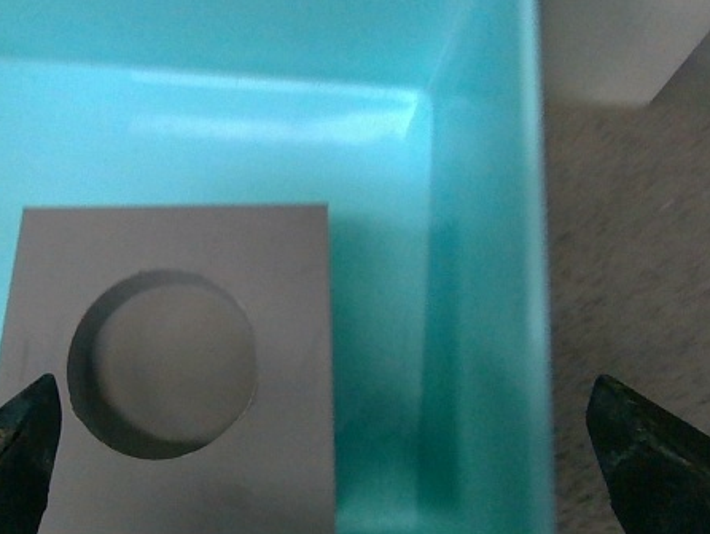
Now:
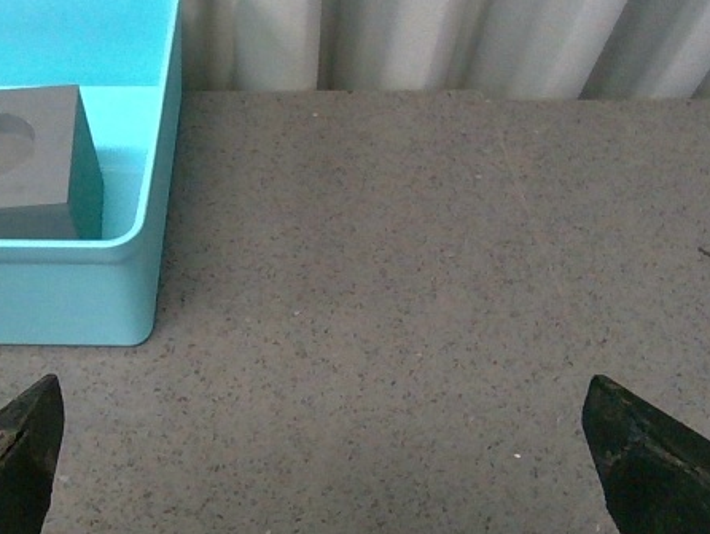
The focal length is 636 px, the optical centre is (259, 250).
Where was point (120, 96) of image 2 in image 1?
[337, 102]
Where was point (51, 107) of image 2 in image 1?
[284, 266]
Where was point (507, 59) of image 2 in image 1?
out of view
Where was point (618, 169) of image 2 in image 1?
out of view
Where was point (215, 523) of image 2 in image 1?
out of view
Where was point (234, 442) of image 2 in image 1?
out of view
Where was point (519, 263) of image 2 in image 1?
out of view
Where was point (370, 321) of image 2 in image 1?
out of view
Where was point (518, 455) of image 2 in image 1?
out of view
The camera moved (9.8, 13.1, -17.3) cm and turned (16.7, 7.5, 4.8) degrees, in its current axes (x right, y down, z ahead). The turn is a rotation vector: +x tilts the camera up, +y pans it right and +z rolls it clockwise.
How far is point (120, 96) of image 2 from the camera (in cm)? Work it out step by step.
In image 1: (337, 102)
Lens distortion: small
Without the rotation = (337, 102) rotated by (-16.7, -7.5, -4.8) degrees = (247, 288)
Disparity in y = 288 − 96 = 192 px
Pixels from centre = 288 − 250 = 38 px
Depth = (focal length × move down − pixels from centre × move ahead) ÷ disparity = (636 × 13.1 − 38 × (-17.3)) ÷ 192 = (8331.6 − (-657.4)) ÷ 192 = 8989 ÷ 192 = 46.8 cm
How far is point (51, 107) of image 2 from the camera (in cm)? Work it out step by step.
In image 1: (284, 266)
Lens distortion: small
Without the rotation = (284, 266) rotated by (-16.7, -7.5, -4.8) degrees = (209, 460)
Disparity in y = 460 − 107 = 353 px
Pixels from centre = 460 − 250 = 210 px
Depth = (focal length × move down − pixels from centre × move ahead) ÷ disparity = (636 × 13.1 − 210 × (-17.3)) ÷ 353 = (8331.6 − (-3633)) ÷ 353 = 11964.6 ÷ 353 = 33.9 cm
